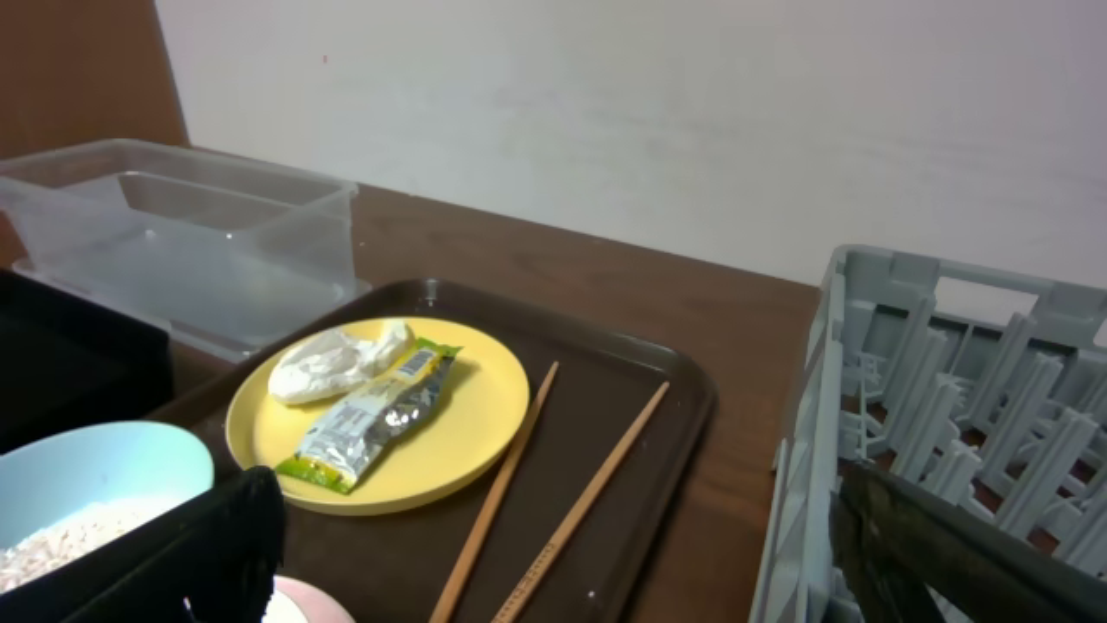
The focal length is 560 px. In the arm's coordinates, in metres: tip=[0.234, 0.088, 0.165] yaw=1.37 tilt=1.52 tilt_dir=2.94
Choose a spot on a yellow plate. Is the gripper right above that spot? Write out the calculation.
Yellow plate: at (443, 456)
Going straight down, the gripper lands: below the image
Error right in the image ~ -0.062 m
Error up in the image ~ 0.187 m
Image right, in the arm's axes = (cos(yaw), sin(yaw)) = (cos(1.37), sin(1.37)) = (0.199, 0.980)
Image up, in the arm's axes = (-sin(yaw), cos(yaw)) = (-0.980, 0.199)
Move = error right * image right + error up * image up = -0.062 * (0.199, 0.980) + 0.187 * (-0.980, 0.199) = (-0.196, -0.024) m
Goal = tip + move = (0.234, 0.088) + (-0.196, -0.024) = (0.038, 0.064) m
Distance to move = sqrt((-0.196)**2 + (-0.024)**2) = 0.197 m
Lined up (within 0.02 m)? 0.197 >= 0.02, so no
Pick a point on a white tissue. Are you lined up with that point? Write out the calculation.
White tissue: at (336, 360)
Going straight down, the gripper lands: below the image
Error right in the image ~ -0.143 m
Error up in the image ~ 0.251 m
Image right, in the arm's axes = (cos(yaw), sin(yaw)) = (cos(1.37), sin(1.37)) = (0.199, 0.980)
Image up, in the arm's axes = (-sin(yaw), cos(yaw)) = (-0.980, 0.199)
Move = error right * image right + error up * image up = -0.143 * (0.199, 0.980) + 0.251 * (-0.980, 0.199) = (-0.274, -0.090) m
Goal = tip + move = (0.234, 0.088) + (-0.274, -0.090) = (-0.040, -0.002) m
Distance to move = sqrt((-0.274)**2 + (-0.090)**2) = 0.288 m
Lined up (within 0.02 m)? 0.288 >= 0.02, so no
